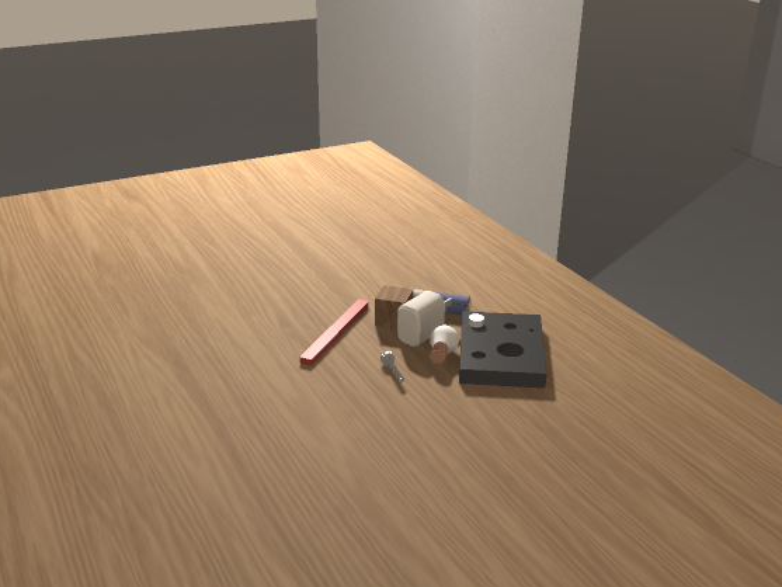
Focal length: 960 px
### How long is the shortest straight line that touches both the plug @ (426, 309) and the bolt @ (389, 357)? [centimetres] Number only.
2.9

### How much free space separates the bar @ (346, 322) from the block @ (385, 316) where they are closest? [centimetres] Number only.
1.7

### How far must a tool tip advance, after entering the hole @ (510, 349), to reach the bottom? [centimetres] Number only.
0.8

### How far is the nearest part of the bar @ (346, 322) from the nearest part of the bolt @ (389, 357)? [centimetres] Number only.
5.1

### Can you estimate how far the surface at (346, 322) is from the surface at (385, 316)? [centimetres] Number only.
3.6

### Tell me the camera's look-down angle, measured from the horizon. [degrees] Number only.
27

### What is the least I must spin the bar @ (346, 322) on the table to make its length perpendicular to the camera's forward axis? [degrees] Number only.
67

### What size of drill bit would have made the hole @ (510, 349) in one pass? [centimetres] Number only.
2.4

